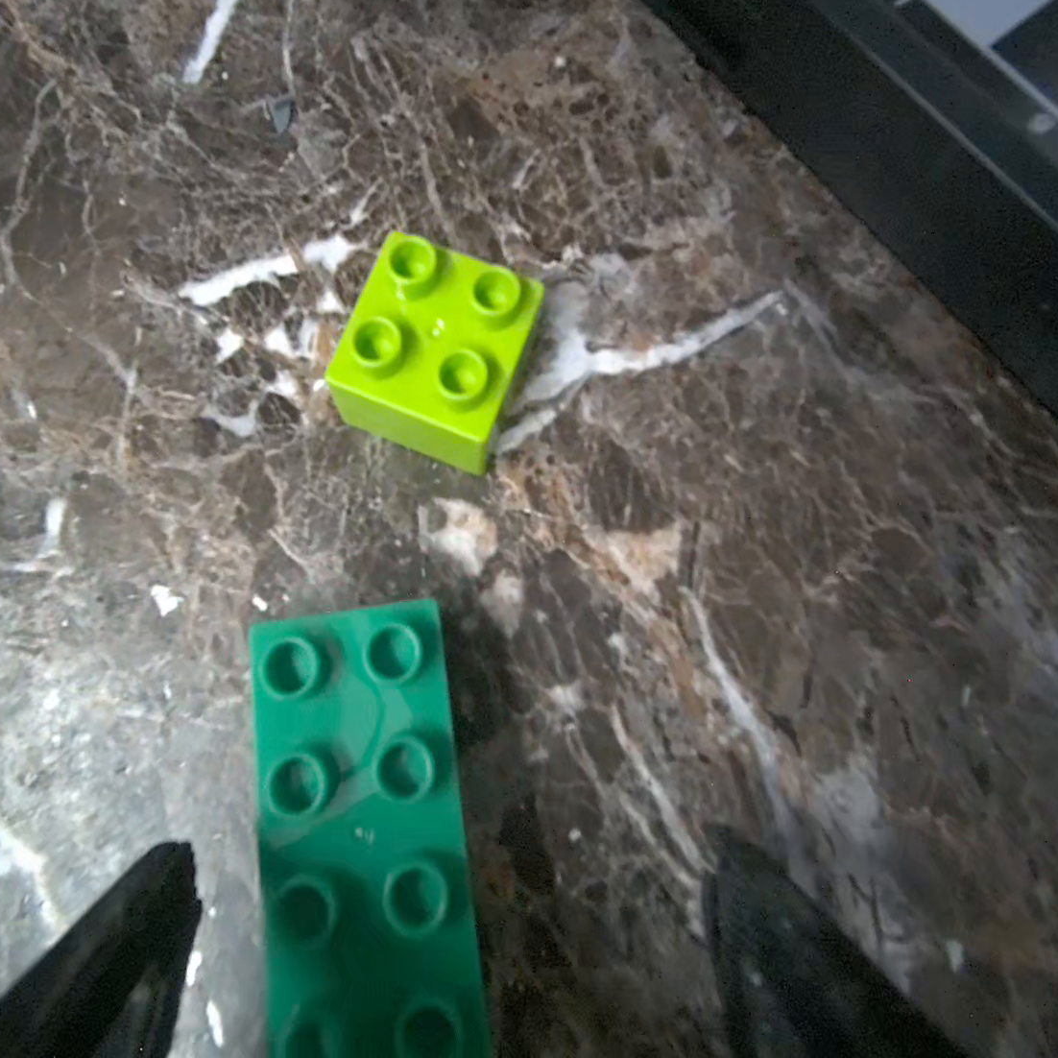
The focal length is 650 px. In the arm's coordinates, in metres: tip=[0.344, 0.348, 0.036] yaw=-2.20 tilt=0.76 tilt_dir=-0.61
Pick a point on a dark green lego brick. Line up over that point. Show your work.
Dark green lego brick: pixel (367, 892)
Spot straight below the gripper: (448, 865)
Offset right in the image: about -0.013 m
Offset up in the image: about -0.003 m
Image right, in the arm's axes = (cos(yaw), sin(yaw)) = (cos(-2.20), sin(-2.20)) = (-0.589, -0.808)
Image up, in the arm's axes = (-sin(yaw), cos(yaw)) = (0.808, -0.589)
Move = offset right * image right + offset up * image up = -0.013 * (-0.589, -0.808) + (-0.003) * (0.808, -0.589) = (0.005, 0.012) m
Goal = tip + move = (0.344, 0.348) + (0.005, 0.012) = (0.349, 0.360) m
Length of the move = sqrt(0.005^2 + 0.012^2) = 0.013 m
Lined up to begin with (within 0.02 m)? 0.013 < 0.02, so yes
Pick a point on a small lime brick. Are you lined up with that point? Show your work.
Small lime brick: pixel (444, 320)
Spot straight below the gripper: (448, 865)
Offset right in the image: about -0.002 m
Offset up in the image: about 0.084 m
Image right, in the arm's axes = (cos(yaw), sin(yaw)) = (cos(-2.20), sin(-2.20)) = (-0.589, -0.808)
Image up, in the arm's axes = (-sin(yaw), cos(yaw)) = (0.808, -0.589)
Move = offset right * image right + offset up * image up = -0.002 * (-0.589, -0.808) + 0.084 * (0.808, -0.589) = (0.069, -0.048) m
Goal = tip + move = (0.344, 0.348) + (0.069, -0.048) = (0.413, 0.300) m
Length of the move = sqrt(0.069^2 + (-0.048)^2) = 0.084 m
Lined up (within 0.02 m)? 0.084 >= 0.02, so no
